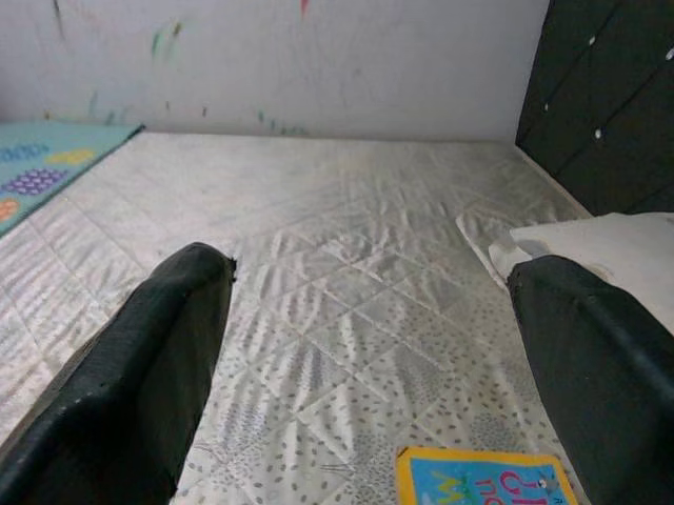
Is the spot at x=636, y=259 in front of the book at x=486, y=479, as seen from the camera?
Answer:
No.
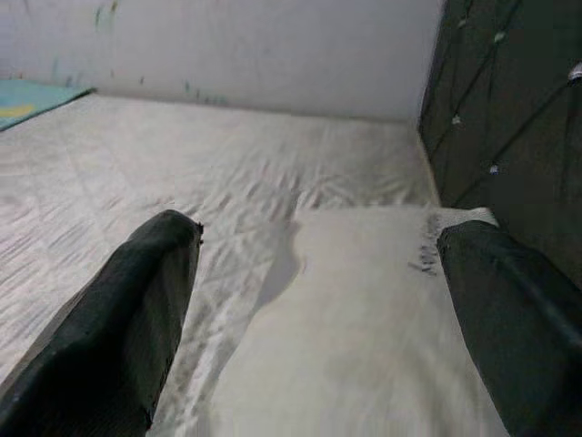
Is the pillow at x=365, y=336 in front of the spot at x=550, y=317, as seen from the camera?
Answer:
No.
